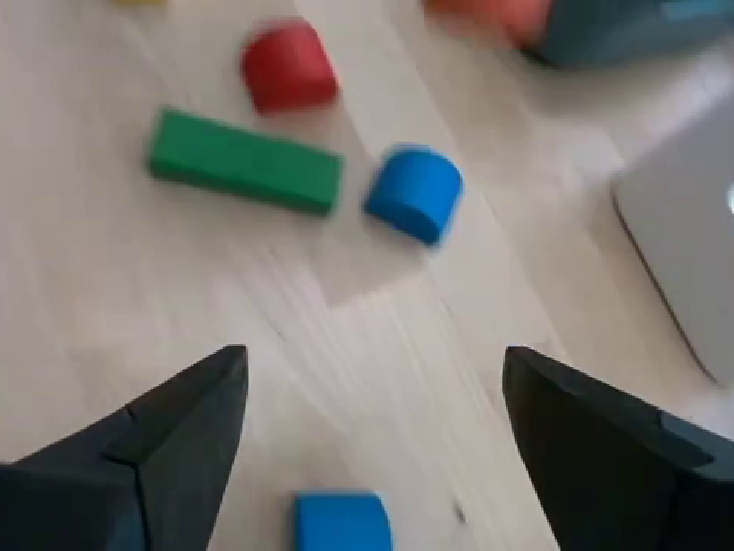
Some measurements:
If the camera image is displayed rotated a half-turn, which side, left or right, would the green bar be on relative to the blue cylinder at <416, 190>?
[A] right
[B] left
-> [A]
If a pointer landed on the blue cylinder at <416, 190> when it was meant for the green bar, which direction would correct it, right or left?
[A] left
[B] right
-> [A]
